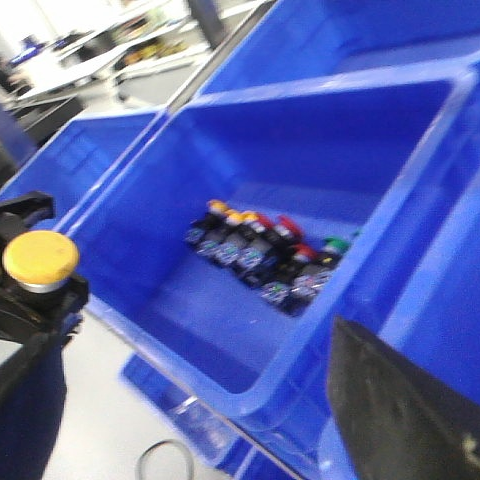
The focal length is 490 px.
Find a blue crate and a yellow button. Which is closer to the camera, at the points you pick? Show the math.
Blue crate: at (81, 160), depth ~ 107.1 cm
Yellow button: at (41, 257), depth ~ 26.4 cm
Comparison: 26.4 < 107.1
Closer to the camera: yellow button
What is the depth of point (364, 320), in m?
0.318
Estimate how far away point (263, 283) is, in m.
0.568
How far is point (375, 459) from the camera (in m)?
0.093
